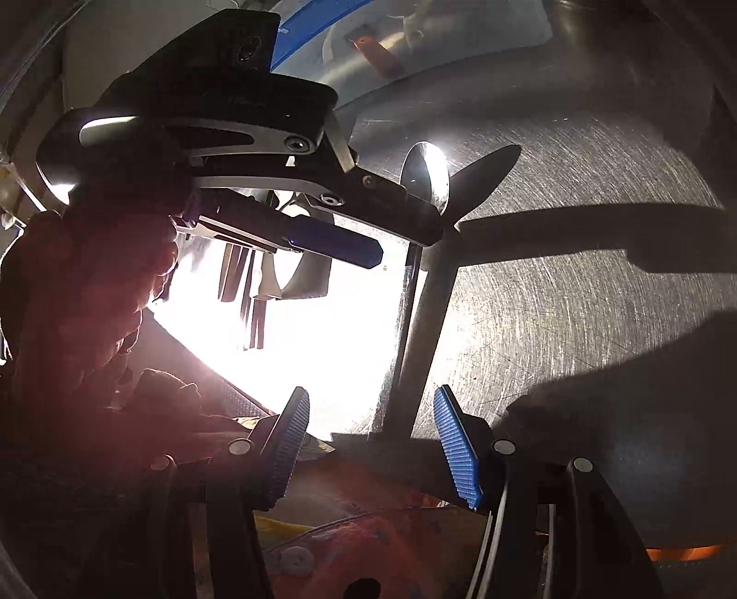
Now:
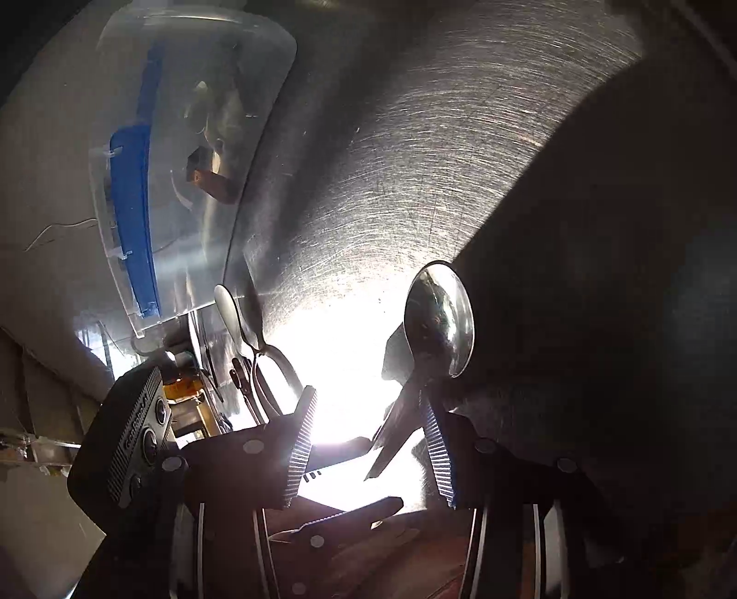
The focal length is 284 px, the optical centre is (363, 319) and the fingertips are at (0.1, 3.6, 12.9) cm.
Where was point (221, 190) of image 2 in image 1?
[383, 62]
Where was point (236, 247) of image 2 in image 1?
[352, 109]
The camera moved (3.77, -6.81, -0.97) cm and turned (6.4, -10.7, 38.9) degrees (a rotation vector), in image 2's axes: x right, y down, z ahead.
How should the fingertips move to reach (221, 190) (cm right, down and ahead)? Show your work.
Match in image 1: (383, 62)
Lens distortion: too large to triangulate
Depth ≈ 24.5 cm
Right of the camera ≈ -14.8 cm
Down from the camera ≈ -13.4 cm
From the fingertips = (right, down, depth) - fingertips = (-14.8, -13.4, 24.5) - (0.1, 3.6, 12.9) = (-14.9, -17.0, 11.6) cm
If I closed now, would that point be between the fingertips? no
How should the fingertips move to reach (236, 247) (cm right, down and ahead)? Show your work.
Match in image 1: (352, 109)
Lens distortion: too large to triangulate
Depth ≈ 26.6 cm
Right of the camera ≈ -13.1 cm
Down from the camera ≈ -7.4 cm
From the fingertips = (right, down, depth) - fingertips = (-13.1, -7.4, 26.6) - (0.1, 3.6, 12.9) = (-13.2, -11.0, 13.7) cm
If I closed now, would that point be between the fingertips? no
